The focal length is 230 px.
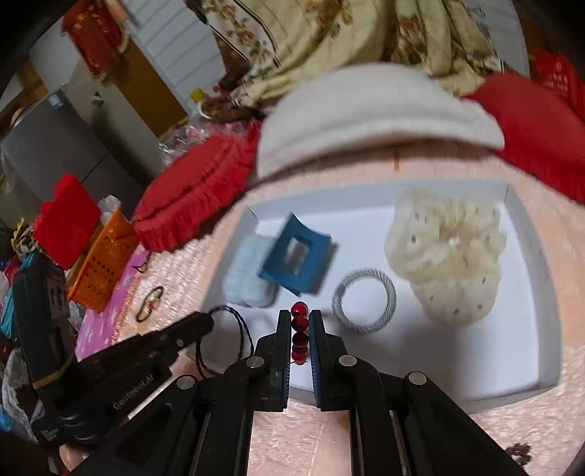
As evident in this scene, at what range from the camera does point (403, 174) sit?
25.9cm

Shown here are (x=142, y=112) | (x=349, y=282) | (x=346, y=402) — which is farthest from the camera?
(x=142, y=112)

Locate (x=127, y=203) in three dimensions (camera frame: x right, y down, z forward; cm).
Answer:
(-102.8, -35.0, 108.2)

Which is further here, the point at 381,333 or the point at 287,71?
the point at 287,71

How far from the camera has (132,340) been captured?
14.9 cm

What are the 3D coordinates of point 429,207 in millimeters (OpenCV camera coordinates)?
(115, -45, 164)

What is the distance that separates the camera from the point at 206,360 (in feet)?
0.73

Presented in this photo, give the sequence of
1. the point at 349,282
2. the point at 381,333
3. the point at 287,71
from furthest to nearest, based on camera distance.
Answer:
the point at 287,71, the point at 349,282, the point at 381,333

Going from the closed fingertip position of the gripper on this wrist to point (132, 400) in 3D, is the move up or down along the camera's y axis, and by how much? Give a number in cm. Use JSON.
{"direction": "down", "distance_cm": 3.5}

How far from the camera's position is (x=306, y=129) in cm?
28.6

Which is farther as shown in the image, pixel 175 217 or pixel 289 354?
pixel 175 217

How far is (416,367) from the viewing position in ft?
0.46

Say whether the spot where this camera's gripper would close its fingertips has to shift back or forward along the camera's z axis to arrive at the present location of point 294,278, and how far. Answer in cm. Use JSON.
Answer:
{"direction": "forward", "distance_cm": 7.3}

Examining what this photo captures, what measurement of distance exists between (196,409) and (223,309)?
0.20 m

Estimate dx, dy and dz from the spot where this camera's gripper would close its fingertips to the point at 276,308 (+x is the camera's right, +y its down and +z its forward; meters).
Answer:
(-0.020, 0.012, 0.096)

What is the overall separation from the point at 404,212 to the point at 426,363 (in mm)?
123

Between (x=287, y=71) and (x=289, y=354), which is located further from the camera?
(x=287, y=71)

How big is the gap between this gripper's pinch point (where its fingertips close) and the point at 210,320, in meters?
0.09

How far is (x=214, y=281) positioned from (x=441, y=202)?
0.819 ft

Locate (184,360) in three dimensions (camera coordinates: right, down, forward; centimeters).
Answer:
(-13.6, 12.4, 23.5)

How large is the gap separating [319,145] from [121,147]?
1761 millimetres

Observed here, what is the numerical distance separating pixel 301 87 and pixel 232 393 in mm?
456

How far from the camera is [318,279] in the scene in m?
0.22

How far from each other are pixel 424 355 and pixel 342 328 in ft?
0.24

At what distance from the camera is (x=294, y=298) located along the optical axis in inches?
8.77

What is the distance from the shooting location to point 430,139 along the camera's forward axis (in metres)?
0.27

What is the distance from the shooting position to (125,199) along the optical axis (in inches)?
42.04
